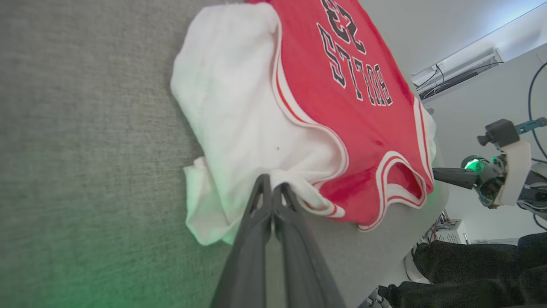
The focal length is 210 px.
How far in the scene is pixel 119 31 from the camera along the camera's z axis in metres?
0.11

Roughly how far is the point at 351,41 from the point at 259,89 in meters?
0.19

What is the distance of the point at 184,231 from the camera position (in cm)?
10.6

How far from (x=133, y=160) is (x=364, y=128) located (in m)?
0.20

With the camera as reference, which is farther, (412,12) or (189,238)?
(412,12)

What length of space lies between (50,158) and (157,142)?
41mm

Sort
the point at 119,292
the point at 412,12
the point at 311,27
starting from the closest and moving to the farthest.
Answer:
the point at 119,292 → the point at 311,27 → the point at 412,12

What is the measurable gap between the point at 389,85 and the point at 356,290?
0.911ft

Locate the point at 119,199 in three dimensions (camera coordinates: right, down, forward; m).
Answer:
(-0.068, 0.023, 0.092)

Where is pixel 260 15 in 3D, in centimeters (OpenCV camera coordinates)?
(-0.8, -9.2, 14.5)

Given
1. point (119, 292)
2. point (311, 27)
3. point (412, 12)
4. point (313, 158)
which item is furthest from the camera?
point (412, 12)

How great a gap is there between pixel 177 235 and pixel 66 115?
0.07 m

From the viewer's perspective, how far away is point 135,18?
11.9 cm

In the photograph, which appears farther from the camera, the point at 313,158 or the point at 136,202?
the point at 313,158

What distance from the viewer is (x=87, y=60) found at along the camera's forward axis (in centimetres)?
9.8

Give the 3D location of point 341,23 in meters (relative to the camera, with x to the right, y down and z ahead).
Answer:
(0.087, -0.156, 0.259)

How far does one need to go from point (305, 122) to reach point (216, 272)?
0.11m

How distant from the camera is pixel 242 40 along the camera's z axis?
13.6 centimetres

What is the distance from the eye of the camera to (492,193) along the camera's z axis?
0.32 m

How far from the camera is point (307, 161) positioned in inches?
5.65

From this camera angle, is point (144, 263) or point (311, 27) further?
point (311, 27)

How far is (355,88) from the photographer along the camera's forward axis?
23.6cm

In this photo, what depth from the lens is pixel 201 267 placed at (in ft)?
0.35
